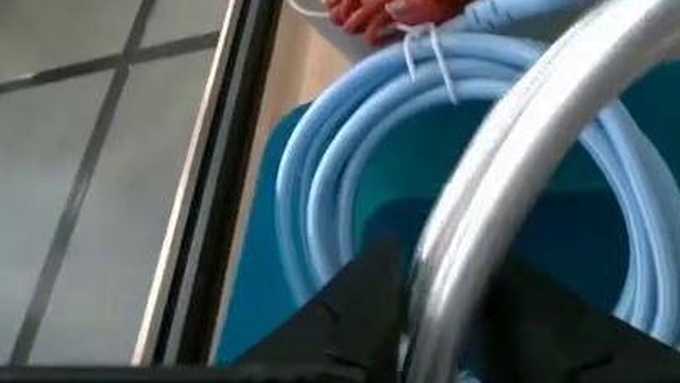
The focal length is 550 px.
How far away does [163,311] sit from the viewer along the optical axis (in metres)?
0.26

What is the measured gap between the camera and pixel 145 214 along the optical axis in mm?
1666

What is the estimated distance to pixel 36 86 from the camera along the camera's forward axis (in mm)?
2255

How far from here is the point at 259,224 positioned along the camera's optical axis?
194 millimetres

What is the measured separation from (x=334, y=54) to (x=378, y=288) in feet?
0.77

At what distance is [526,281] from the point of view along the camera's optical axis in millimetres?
79

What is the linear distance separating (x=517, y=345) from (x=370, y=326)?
2.1cm

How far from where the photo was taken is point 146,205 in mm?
1677

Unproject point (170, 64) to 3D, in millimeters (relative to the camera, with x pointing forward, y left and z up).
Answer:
(1935, 584, 443)

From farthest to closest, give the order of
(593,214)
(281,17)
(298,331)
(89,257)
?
(89,257) → (281,17) → (593,214) → (298,331)

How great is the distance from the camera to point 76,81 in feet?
7.05

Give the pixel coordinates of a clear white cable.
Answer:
(642,29)

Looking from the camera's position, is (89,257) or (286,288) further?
(89,257)

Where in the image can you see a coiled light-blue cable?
[355,148]

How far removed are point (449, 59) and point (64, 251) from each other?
1836mm

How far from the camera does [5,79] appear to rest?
2.39 metres

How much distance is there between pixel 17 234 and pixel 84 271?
0.39 metres

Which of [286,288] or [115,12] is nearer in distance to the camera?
[286,288]

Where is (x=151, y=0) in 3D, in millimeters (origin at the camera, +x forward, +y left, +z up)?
(2171, 731, 749)
